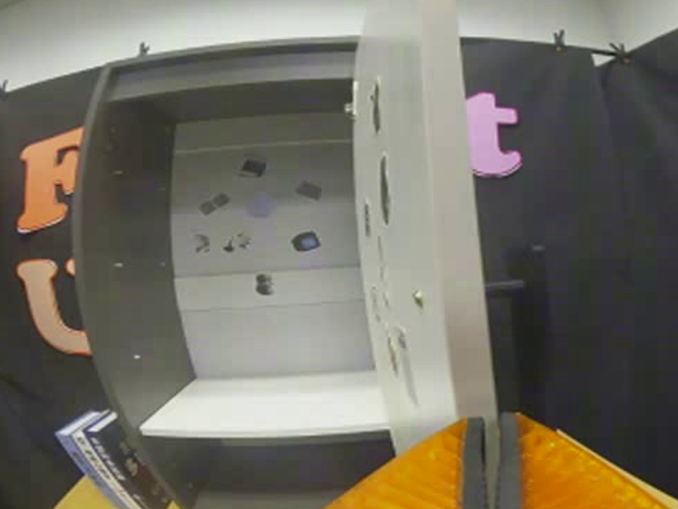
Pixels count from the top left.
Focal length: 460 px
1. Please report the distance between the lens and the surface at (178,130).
about 941 mm
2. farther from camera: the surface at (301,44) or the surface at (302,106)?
the surface at (302,106)
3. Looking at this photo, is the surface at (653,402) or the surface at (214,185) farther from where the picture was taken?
the surface at (653,402)
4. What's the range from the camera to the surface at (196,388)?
about 853 mm
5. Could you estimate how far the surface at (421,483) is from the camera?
about 104 mm
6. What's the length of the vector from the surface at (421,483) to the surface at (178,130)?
about 995 mm
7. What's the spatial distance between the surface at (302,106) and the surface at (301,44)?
about 195 mm
